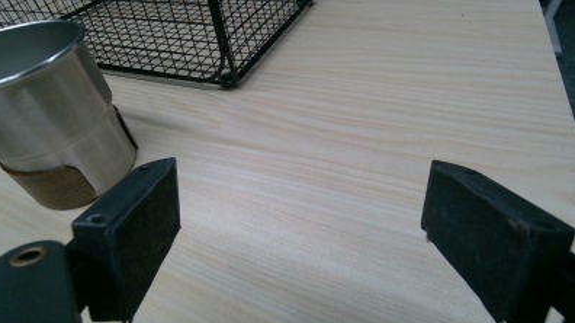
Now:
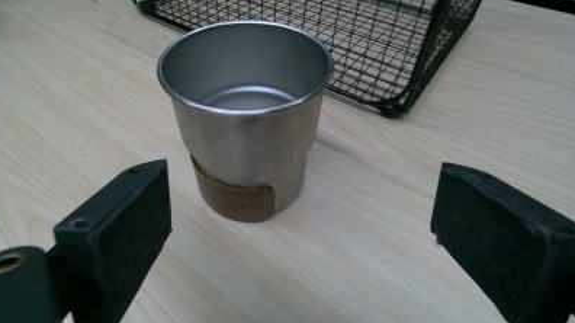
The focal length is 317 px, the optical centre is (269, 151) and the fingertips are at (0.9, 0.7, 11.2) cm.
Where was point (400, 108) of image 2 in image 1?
[229, 78]
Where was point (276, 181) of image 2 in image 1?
[74, 159]
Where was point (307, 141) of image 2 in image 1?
[95, 104]
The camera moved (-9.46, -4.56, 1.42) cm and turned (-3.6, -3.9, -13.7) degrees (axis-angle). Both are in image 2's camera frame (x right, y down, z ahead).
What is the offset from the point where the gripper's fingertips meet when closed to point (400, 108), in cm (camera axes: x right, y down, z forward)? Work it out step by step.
Match in image 1: (229, 78)
Lens distortion: small
Corrected for the turn = (229, 78) rotated by (3.6, 3.9, 13.7) degrees = (271, 52)
Disparity in x = 271 − 400 = -129 px
Pixels from centre = 271 − 269 = 2 px
Depth = (focal length × move right − pixels from centre × move ahead) / disparity = (317 × (-9.46) − 2 × 1.42) / (-129) = (-2998.82 − 2.84) / (-129) = -3001.66 / (-129) = 23.3 cm
Right of the camera = (x − centre x) × depth / focal length = (400 − 269) × 23.3 / 317 = 9.6 cm
Down from the camera = (y − centre y) × depth / focal length = (108 − 151) × 23.3 / 317 = -3.2 cm
From the fingertips = (right, down, depth) − fingertips = (9.6, -3.2, 23.3) − (0.9, 0.7, 11.2) = (8.7, -3.9, 12.1) cm
Between the fingers? no
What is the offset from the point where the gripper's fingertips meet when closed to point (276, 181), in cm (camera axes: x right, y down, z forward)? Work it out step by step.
Match in image 1: (74, 159)
Lens distortion: small
Corrected for the turn = (74, 159) rotated by (3.6, 3.9, 13.7) degrees = (107, 97)
Disparity in x = 107 − 276 = -169 px
Pixels from centre = 107 − 269 = -162 px
Depth = (focal length × move right − pixels from centre × move ahead) / disparity = (317 × (-9.46) − (-162) × 1.42) / (-169) = (-2998.82 − (-230.04)) / (-169) = -2768.78 / (-169) = 16.4 cm
Right of the camera = (x − centre x) × depth / focal length = (276 − 269) × 16.4 / 317 = 0.4 cm
Down from the camera = (y − centre y) × depth / focal length = (181 − 151) × 16.4 / 317 = 1.6 cm
From the fingertips = (right, down, depth) − fingertips = (0.4, 1.6, 16.4) − (0.9, 0.7, 11.2) = (-0.5, 0.9, 5.2) cm
Between the fingers? no
